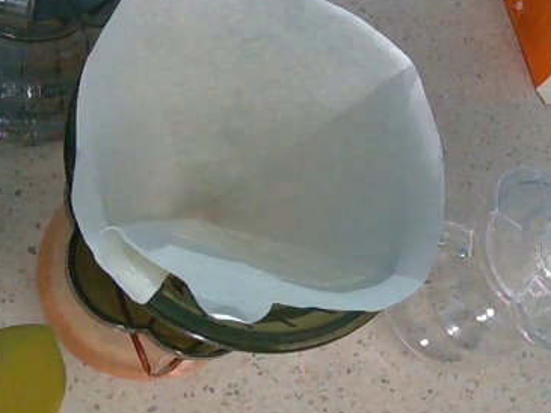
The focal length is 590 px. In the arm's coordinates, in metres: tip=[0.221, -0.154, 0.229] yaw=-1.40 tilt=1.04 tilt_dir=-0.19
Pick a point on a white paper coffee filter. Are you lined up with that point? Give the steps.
White paper coffee filter: pixel (258, 152)
Where the gripper would land if lowered straight down: (102, 406)
Error right in the picture ~ 0.017 m
Error up in the picture ~ 0.078 m
Picture right, in the arm's axes = (cos(yaw), sin(yaw)) = (cos(-1.40), sin(-1.40)) = (0.170, -0.985)
Picture up, in the arm's axes = (-sin(yaw), cos(yaw)) = (0.985, 0.170)
Move = error right * picture right + error up * picture up = 0.017 * (0.170, -0.985) + 0.078 * (0.985, 0.170) = (0.080, -0.003) m
Target = tip + move = (0.221, -0.154) + (0.080, -0.003) = (0.301, -0.157) m
Length of the move = sqrt(0.080**2 + (-0.003)**2) = 0.080 m
Lined up (within 0.02 m)? 0.080 >= 0.02, so no
